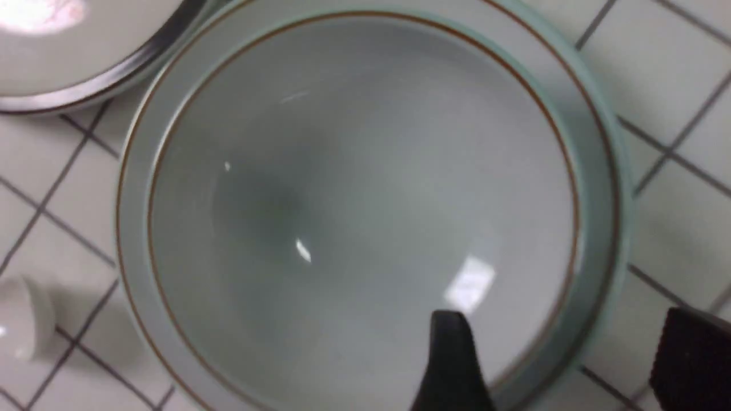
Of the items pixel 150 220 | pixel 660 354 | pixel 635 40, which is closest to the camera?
pixel 660 354

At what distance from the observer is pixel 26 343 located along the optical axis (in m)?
0.198

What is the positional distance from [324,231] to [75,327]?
0.120 metres

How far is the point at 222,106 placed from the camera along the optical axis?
0.165 meters

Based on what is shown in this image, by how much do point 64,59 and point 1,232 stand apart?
8.3cm

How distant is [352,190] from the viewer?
19.5 cm

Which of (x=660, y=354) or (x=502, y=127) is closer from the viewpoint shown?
(x=660, y=354)

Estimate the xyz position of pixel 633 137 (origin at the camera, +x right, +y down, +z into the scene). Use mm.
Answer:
(91, -28, 185)

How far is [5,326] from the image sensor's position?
21.3cm

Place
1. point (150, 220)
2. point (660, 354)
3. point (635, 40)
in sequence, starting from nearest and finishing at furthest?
point (660, 354) → point (150, 220) → point (635, 40)

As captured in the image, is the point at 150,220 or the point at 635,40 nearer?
the point at 150,220

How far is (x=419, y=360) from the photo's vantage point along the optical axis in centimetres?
18.3

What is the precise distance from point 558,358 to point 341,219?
0.091 m

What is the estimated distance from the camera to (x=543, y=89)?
0.541 feet

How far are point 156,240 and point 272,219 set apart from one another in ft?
0.138

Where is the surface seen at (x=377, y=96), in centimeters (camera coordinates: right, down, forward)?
(0.1, -4.3, 18.8)

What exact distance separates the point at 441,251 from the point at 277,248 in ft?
0.199

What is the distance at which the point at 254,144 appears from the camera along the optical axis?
18.2 centimetres

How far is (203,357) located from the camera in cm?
16.3

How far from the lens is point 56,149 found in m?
0.221

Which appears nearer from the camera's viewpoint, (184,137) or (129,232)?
(184,137)

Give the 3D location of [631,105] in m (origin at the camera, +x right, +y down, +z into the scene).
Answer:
(0.091, -0.039, 0.184)

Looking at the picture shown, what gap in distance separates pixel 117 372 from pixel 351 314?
0.107 meters
